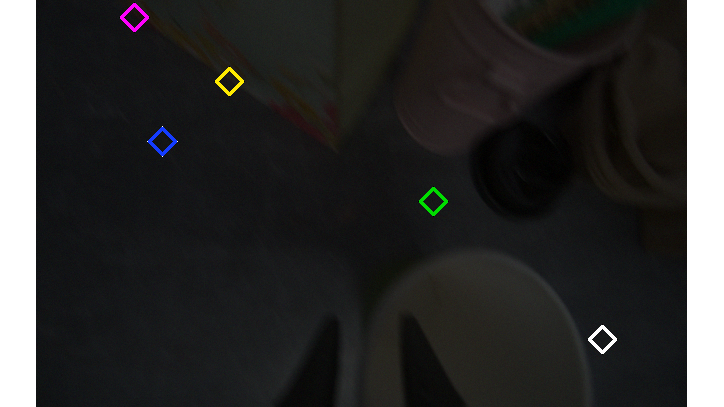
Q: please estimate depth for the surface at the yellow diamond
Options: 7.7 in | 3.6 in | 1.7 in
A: 7.7 in
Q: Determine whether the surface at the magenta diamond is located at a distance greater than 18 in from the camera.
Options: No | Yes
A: No
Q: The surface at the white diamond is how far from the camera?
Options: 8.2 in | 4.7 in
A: 8.2 in
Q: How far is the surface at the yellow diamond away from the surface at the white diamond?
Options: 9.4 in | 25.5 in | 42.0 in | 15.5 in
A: 15.5 in
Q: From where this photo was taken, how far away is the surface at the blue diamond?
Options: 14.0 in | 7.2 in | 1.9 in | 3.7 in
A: 7.2 in
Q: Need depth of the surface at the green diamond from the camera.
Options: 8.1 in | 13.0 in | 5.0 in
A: 8.1 in
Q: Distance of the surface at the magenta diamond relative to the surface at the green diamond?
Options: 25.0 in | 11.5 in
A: 11.5 in
